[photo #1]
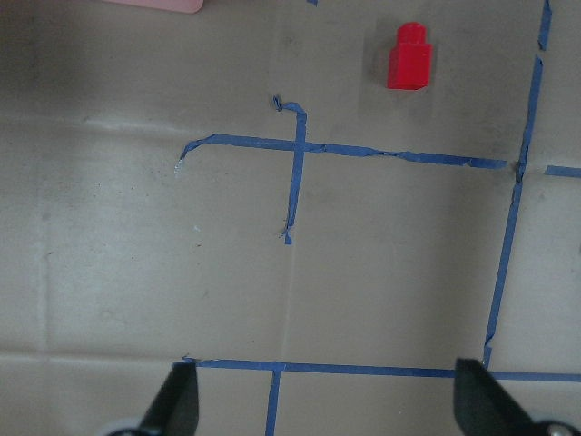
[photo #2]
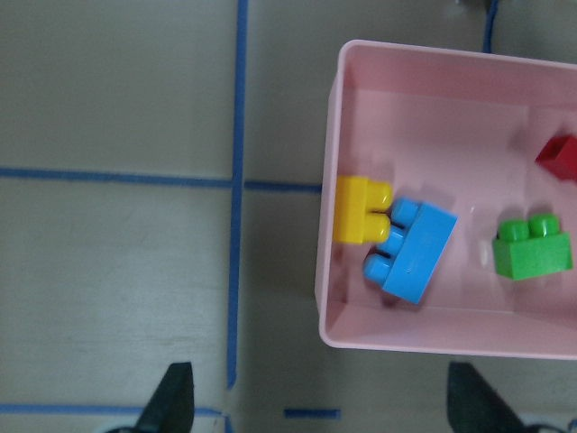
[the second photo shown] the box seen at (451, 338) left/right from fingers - right: 0.123 metres
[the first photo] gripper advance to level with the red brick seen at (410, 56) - 0.249 metres
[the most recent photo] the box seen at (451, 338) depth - 0.356 metres
